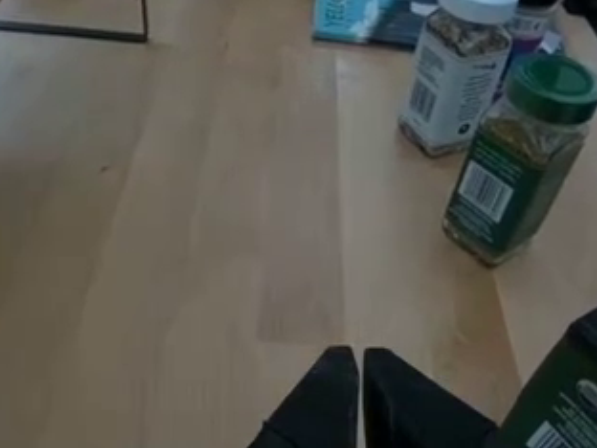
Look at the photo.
What's the green-lidded jar at <527, 142>'s width?
=> Around 2 inches.
Work out which of the green-lidded jar at <527, 142> and the white-lidded jar at <464, 44> is closer to the camera.
=> The green-lidded jar.
longest dimension the green-lidded jar at <527, 142>
=> Around 4 inches.
